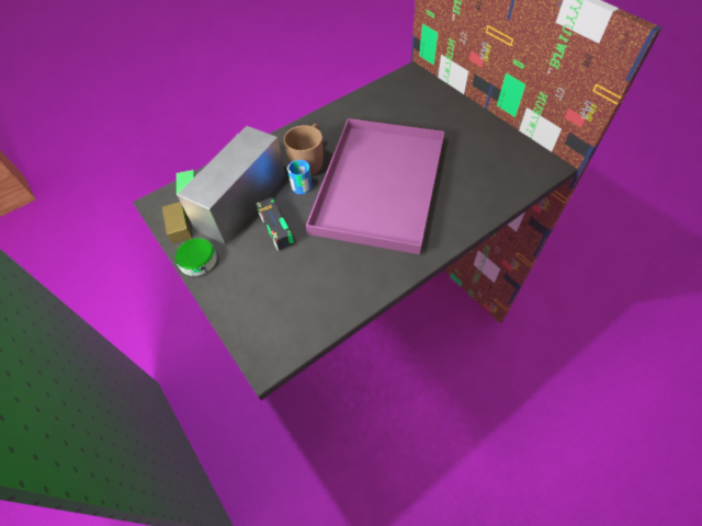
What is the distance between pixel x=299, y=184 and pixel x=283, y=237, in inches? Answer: Around 6.6 in.
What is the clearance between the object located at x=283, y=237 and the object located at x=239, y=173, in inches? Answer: Around 0.6 in.
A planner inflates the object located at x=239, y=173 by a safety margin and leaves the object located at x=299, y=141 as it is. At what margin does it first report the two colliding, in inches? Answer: Around 0.7 in.
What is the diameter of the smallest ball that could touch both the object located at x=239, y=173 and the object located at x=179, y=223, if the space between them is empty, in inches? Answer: Around 0.5 in.
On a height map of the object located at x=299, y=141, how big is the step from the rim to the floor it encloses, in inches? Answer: Around 3.4 in.
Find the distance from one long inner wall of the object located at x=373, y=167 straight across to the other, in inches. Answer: Around 10.2 in.
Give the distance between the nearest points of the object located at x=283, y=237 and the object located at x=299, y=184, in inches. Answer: Around 2.7 in.
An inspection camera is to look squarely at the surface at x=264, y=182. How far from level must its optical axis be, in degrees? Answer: Around 0°.
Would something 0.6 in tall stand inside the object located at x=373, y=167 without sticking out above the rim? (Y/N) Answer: Y.
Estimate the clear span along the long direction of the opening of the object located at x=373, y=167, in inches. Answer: Around 14.9 in.
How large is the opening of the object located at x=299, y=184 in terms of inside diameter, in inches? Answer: Around 1.9 in.
